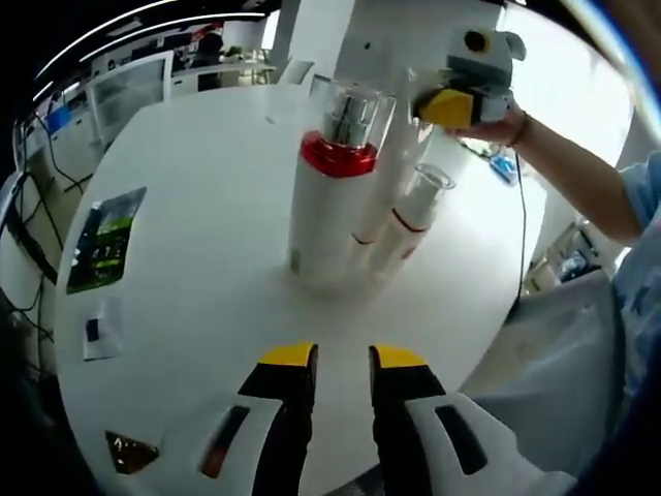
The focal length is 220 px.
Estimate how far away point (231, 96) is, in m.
0.579
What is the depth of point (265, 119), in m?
0.447
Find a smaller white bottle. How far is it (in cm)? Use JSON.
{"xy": [411, 217], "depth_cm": 14.9}
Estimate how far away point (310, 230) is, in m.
0.148
